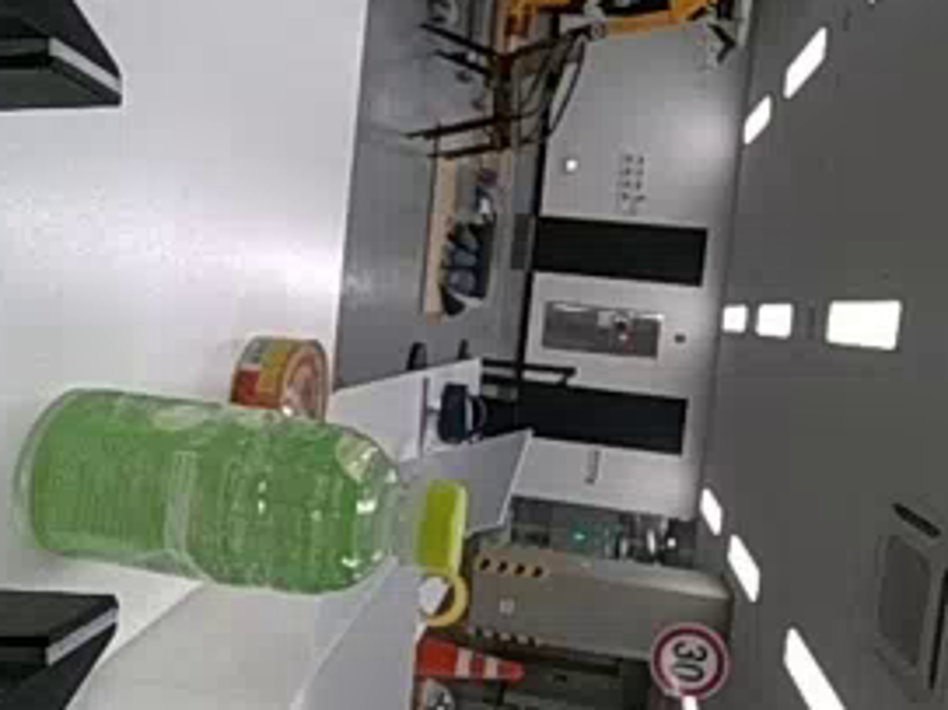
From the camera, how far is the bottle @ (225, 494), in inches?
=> 9.7in
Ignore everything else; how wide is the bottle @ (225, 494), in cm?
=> 5.8cm
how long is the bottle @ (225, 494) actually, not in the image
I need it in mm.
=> 153mm
